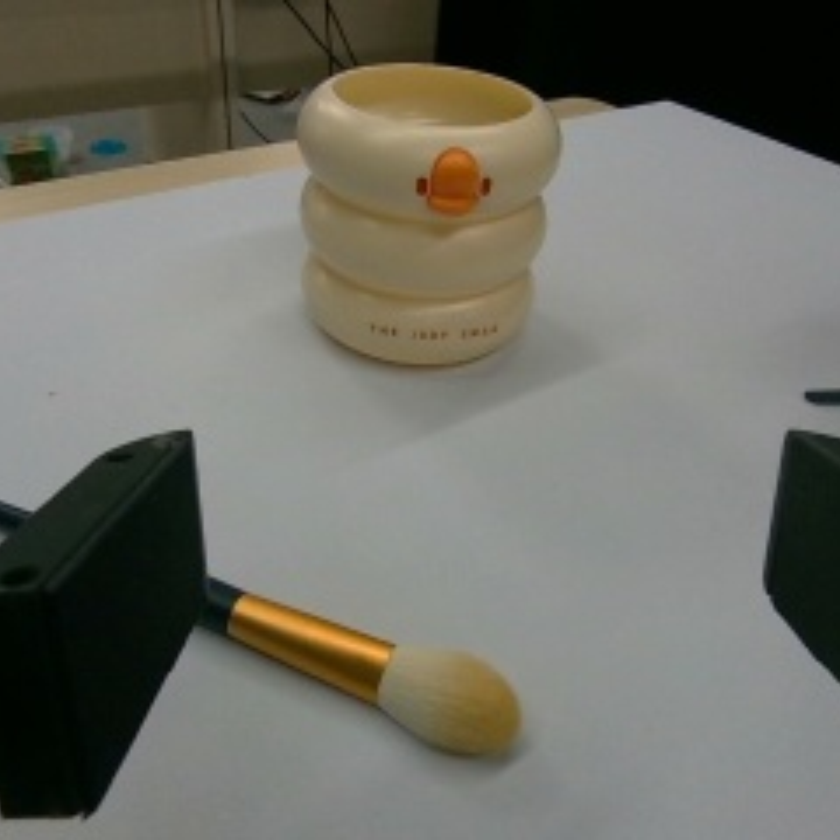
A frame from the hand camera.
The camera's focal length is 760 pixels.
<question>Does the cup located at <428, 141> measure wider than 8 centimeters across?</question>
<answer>Yes</answer>
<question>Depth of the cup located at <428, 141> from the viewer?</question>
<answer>The cup located at <428, 141> appears at a camera distance of 25.9 centimeters.</answer>
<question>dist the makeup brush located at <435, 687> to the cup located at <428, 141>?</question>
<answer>The actual distance between the makeup brush located at <435, 687> and the cup located at <428, 141> is close to 17.6 centimeters.</answer>
